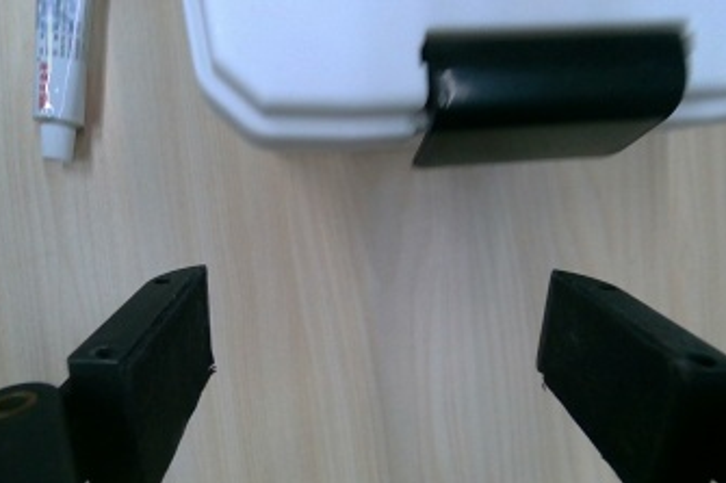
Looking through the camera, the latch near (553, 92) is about 11.6 cm away.
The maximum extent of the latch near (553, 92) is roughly 6.6 cm.
